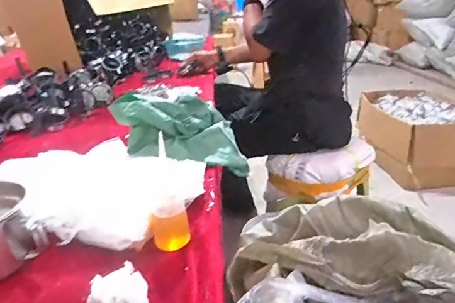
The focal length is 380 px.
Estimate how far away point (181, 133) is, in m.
0.73
